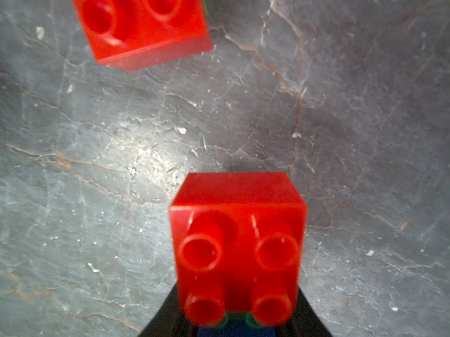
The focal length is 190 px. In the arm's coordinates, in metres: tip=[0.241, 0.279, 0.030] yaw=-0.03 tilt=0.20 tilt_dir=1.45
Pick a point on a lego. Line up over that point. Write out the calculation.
Lego: at (139, 33)
Going straight down, the gripper lands at: (234, 243)
Error right in the image ≈ -0.027 m
Error up in the image ≈ 0.092 m
Image right, in the arm's axes = (cos(yaw), sin(yaw)) = (cos(-0.03), sin(-0.03)) = (1.000, -0.030)
Image up, in the arm's axes = (-sin(yaw), cos(yaw)) = (0.030, 1.000)
Move = error right × image right + error up × image up = -0.027 × (1.000, -0.030) + 0.092 × (0.030, 1.000) = (-0.024, 0.093) m
New position = tip + move = (0.241, 0.279) + (-0.024, 0.093) = (0.217, 0.372) m
Distance to move = √((-0.024)² + 0.093²) = 0.096 m
Lined up to begin with (within 0.02 m)? 0.096 ≥ 0.02, so no
